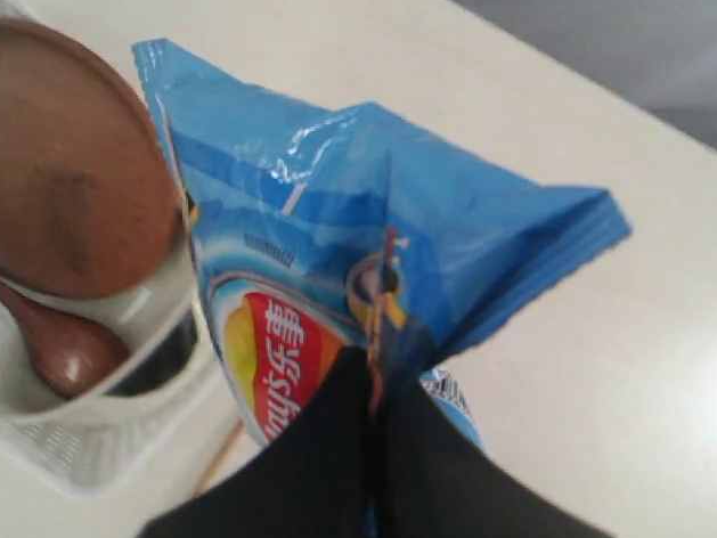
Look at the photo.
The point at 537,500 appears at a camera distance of 66 mm.
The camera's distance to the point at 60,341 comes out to 290 mm.
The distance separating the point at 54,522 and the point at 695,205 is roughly 558 mm.
